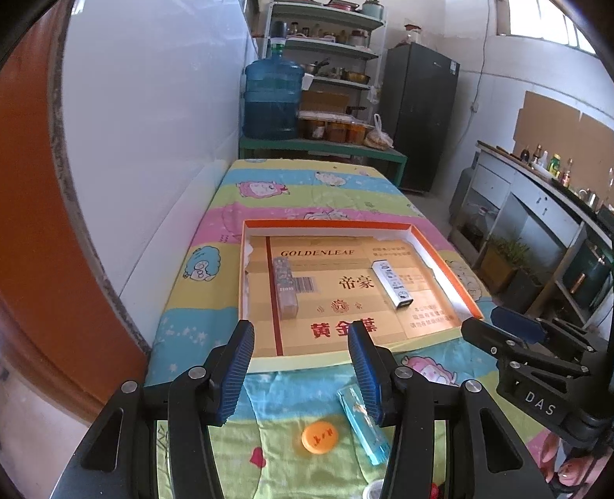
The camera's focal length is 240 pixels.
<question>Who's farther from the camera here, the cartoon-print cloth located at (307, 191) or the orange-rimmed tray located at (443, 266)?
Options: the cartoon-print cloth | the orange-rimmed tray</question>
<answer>the cartoon-print cloth</answer>
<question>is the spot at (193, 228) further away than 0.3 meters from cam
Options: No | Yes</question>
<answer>Yes</answer>
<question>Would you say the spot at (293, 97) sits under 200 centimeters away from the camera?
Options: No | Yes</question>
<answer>Yes</answer>
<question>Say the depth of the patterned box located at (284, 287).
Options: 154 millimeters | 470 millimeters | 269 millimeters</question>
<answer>269 millimeters</answer>
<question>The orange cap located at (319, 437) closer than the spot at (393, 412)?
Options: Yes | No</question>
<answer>No</answer>
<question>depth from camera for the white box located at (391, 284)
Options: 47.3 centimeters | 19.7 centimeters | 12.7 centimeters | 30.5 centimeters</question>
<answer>30.5 centimeters</answer>
